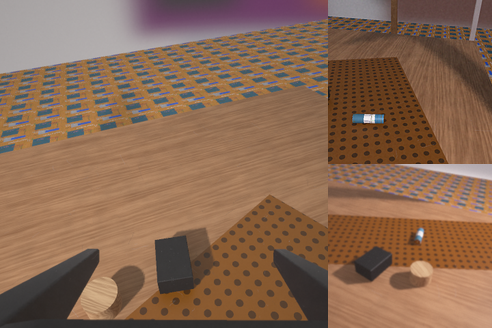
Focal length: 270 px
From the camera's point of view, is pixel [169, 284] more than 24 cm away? Yes
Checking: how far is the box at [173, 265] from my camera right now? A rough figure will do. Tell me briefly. Roughly 42 cm from the viewpoint.
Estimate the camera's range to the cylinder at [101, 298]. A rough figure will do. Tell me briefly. The camera is 40 cm from the cylinder at [101, 298].
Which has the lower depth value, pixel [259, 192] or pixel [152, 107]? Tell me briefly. Pixel [259, 192], by the look of it.
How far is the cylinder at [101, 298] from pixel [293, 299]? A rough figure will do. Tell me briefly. Around 28 cm.
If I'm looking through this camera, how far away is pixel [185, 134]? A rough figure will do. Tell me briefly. The camera is 79 cm from pixel [185, 134].
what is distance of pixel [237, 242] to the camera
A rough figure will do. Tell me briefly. About 48 cm from the camera.
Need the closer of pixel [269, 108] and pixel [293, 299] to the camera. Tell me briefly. Pixel [293, 299] is the nearer one.
